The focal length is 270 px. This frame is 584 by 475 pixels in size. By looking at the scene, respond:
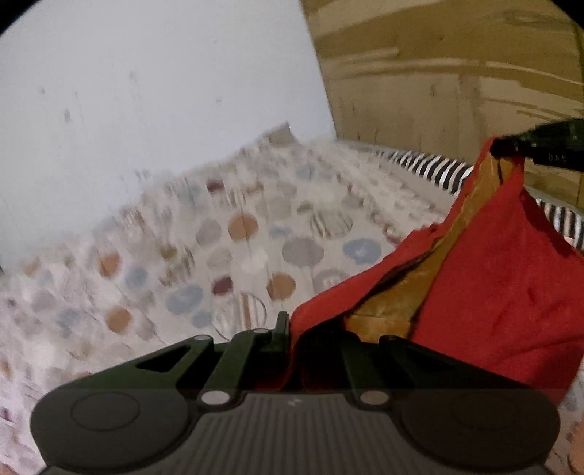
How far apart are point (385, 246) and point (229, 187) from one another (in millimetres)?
384

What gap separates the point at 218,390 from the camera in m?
0.061

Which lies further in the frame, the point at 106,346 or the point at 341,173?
the point at 341,173

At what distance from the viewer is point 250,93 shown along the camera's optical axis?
1244 mm

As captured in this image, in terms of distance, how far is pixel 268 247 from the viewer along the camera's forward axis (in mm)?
481

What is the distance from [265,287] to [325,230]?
0.168 meters

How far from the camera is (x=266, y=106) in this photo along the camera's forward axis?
4.299 ft

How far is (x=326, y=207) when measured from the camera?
56.1 cm

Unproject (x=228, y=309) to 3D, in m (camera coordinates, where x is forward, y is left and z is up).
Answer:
(0.399, 0.101, -0.085)

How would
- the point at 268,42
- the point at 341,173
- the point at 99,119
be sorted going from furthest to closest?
the point at 268,42
the point at 99,119
the point at 341,173

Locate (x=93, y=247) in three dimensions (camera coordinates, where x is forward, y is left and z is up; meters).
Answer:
(0.497, 0.463, 0.014)

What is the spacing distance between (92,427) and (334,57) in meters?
1.559

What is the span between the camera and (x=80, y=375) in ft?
1.044

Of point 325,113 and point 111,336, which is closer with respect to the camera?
point 111,336

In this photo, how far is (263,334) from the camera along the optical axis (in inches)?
4.25

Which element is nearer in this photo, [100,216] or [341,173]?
[341,173]

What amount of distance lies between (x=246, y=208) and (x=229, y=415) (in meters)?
0.535

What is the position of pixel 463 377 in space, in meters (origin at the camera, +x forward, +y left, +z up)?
(0.062, -0.049, -0.036)

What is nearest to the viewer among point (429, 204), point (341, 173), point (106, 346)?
point (106, 346)

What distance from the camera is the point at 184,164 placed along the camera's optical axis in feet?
4.179

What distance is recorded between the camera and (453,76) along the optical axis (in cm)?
65.9

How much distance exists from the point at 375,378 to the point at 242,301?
351 mm

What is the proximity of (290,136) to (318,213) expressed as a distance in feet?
2.545
